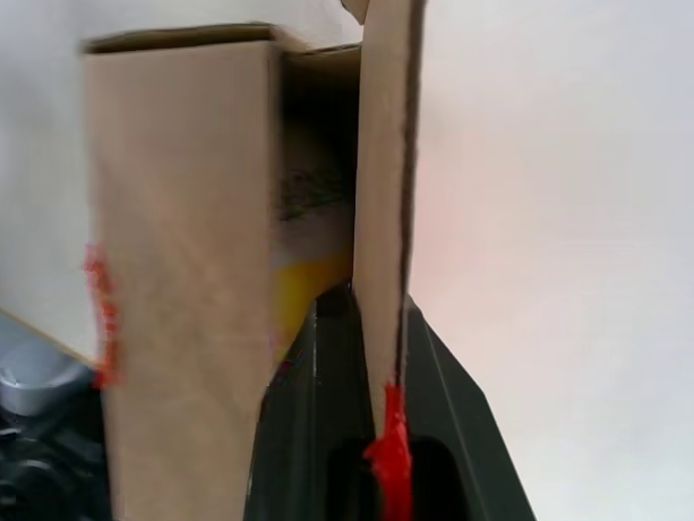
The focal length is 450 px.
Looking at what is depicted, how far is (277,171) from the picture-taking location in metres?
0.09

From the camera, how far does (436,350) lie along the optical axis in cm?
7.2

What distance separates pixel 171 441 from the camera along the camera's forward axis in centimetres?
11.1

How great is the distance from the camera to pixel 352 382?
0.07 m

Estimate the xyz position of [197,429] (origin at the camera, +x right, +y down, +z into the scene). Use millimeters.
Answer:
(-36, 41, 108)

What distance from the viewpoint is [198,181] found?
0.09 metres

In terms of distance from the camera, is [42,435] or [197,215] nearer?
[197,215]

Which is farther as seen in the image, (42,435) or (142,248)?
(42,435)

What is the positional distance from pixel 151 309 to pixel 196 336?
0.52 inches

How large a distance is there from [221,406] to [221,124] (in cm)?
6.4

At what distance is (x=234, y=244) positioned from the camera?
3.70 inches

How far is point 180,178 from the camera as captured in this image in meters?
0.09

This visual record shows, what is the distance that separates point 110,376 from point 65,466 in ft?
1.22

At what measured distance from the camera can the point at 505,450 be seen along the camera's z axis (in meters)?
0.06

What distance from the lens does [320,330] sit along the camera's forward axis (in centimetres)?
7.3

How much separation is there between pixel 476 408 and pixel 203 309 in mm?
63

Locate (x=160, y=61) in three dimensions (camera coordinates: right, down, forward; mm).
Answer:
(-36, -39, 85)

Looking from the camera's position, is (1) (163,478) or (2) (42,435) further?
(2) (42,435)

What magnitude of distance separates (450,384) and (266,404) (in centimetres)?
2.7

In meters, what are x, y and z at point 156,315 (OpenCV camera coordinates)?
(-0.045, 0.013, 0.104)

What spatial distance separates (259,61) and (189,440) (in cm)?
8.9
